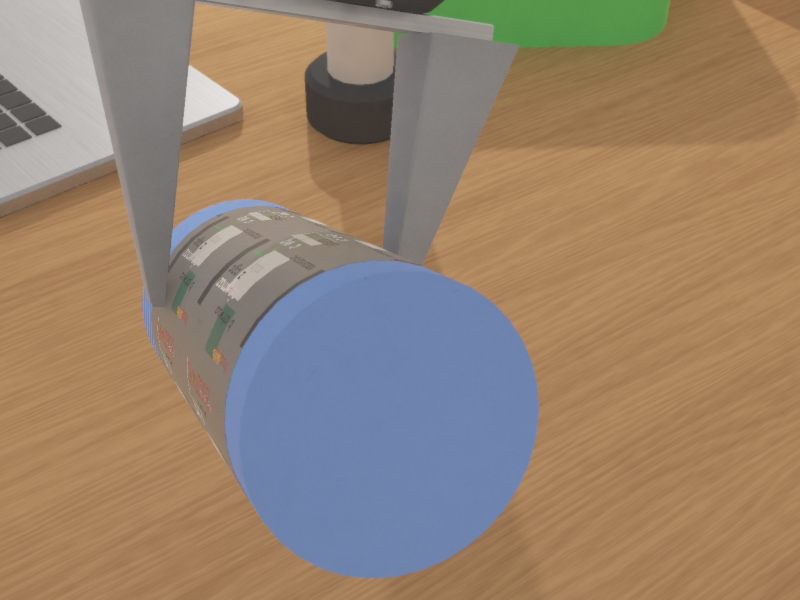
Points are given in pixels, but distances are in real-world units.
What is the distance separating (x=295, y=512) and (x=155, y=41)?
13.9cm

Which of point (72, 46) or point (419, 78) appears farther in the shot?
point (72, 46)

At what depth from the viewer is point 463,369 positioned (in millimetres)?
244

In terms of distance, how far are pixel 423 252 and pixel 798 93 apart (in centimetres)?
46.6

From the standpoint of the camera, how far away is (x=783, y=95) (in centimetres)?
71.7

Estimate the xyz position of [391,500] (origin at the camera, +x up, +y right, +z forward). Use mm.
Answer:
(-44, -2, 244)

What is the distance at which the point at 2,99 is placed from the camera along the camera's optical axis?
67.7 centimetres

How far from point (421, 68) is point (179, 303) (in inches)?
3.97

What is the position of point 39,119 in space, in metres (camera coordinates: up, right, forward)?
(0.108, -0.216, 0.659)

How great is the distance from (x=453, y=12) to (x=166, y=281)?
47.4 centimetres

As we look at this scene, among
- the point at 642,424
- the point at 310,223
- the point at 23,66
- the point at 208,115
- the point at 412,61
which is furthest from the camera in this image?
the point at 23,66

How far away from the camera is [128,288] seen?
0.560 metres

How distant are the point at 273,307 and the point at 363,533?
54mm

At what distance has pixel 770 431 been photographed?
0.489 meters

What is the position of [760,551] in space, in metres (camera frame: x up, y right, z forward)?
(-0.100, 0.144, 0.439)

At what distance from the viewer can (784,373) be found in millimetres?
518

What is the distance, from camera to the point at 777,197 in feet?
2.060

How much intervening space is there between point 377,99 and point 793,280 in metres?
0.253

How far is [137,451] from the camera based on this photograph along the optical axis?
476mm

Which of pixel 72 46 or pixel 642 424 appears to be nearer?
pixel 642 424

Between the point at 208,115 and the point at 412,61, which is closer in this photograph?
the point at 412,61

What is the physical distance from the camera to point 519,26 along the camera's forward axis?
2.471ft

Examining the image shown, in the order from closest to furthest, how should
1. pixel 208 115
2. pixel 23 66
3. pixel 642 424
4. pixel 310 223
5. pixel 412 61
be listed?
pixel 310 223 → pixel 412 61 → pixel 642 424 → pixel 208 115 → pixel 23 66
